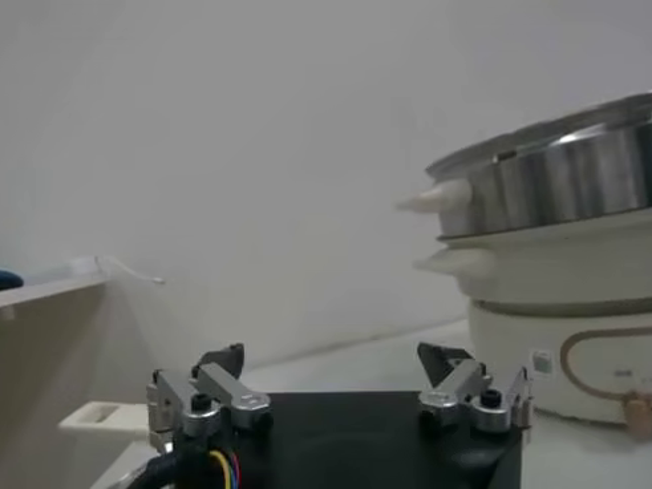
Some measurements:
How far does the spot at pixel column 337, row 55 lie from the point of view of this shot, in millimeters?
Approximately 720 millimeters.
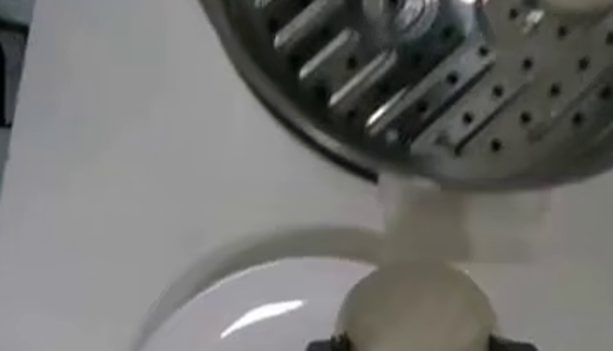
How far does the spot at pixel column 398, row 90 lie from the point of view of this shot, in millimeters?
Approximately 328 millimeters.
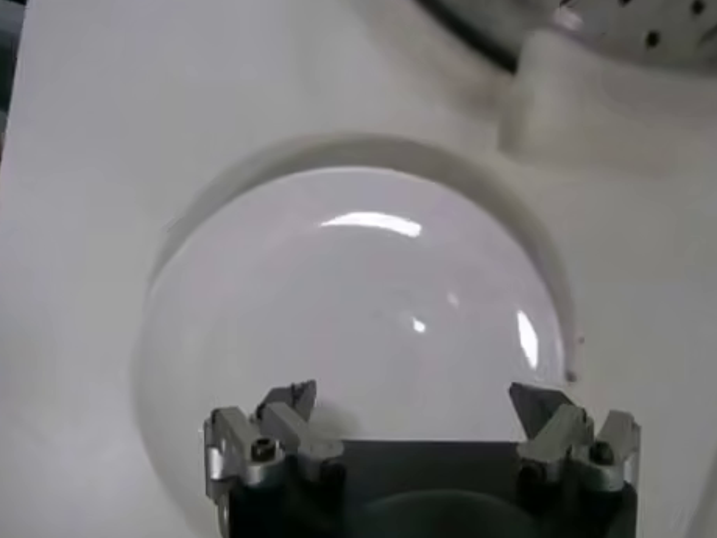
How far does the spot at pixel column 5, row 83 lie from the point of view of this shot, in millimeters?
Approximately 848 millimeters.
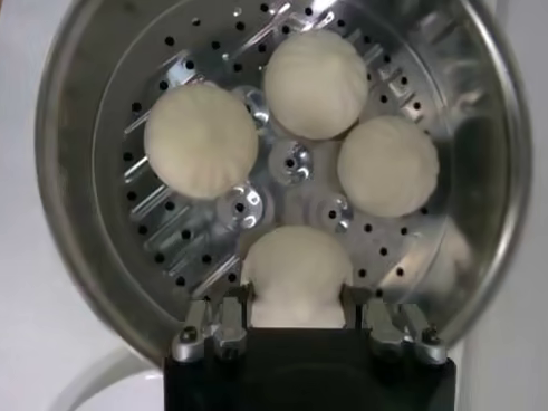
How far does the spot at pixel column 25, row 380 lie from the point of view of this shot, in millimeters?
Approximately 374 millimeters.
